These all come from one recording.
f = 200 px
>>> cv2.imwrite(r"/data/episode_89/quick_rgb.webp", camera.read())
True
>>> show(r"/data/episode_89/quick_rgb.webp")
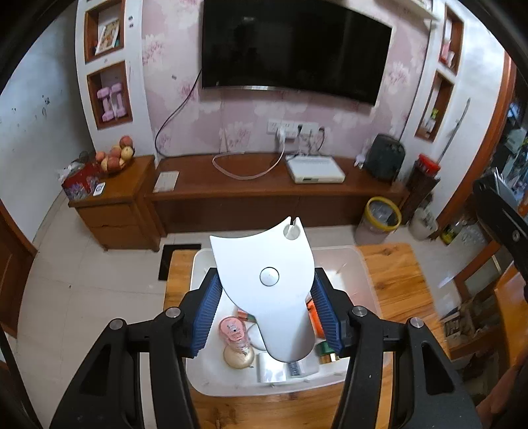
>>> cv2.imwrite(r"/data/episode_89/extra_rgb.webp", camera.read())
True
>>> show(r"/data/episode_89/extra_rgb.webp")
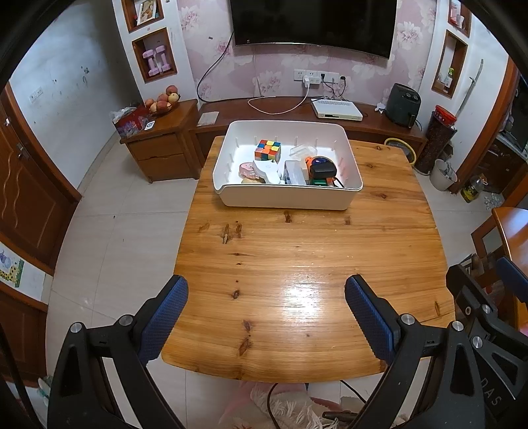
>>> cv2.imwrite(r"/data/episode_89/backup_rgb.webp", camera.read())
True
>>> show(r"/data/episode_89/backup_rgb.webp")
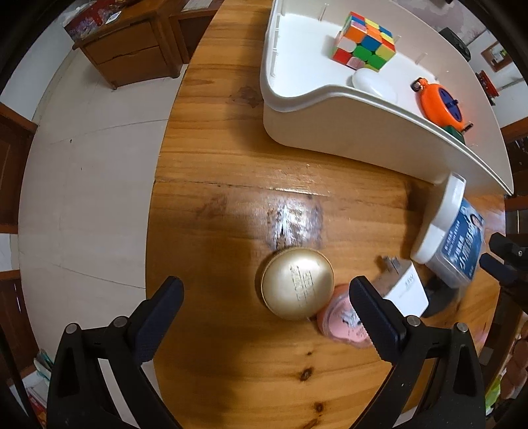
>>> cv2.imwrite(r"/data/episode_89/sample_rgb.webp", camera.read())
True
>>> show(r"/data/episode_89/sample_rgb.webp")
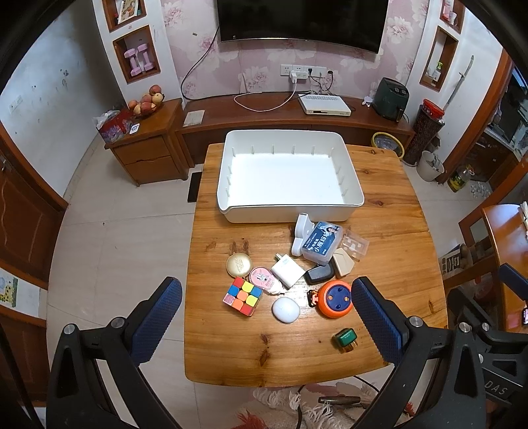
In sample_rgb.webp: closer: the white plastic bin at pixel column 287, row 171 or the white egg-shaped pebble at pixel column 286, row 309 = The white egg-shaped pebble.
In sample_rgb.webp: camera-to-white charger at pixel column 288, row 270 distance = 0.387 m.
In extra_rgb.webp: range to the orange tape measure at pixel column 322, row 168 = 0.429 m.
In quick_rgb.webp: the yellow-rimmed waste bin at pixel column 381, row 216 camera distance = 1.148 m.
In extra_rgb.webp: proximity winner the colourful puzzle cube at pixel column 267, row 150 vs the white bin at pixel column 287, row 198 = The white bin.
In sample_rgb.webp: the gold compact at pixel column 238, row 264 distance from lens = 0.402 m.
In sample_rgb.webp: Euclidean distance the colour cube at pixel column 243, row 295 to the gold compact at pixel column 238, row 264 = 0.079 m.
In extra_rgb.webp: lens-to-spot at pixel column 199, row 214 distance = 0.455 m.
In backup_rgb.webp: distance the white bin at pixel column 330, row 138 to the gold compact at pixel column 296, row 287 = 0.099 m.
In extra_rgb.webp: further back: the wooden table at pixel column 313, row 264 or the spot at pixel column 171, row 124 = The spot at pixel column 171, row 124.
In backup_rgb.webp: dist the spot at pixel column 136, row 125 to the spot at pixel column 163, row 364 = 1.029 m.
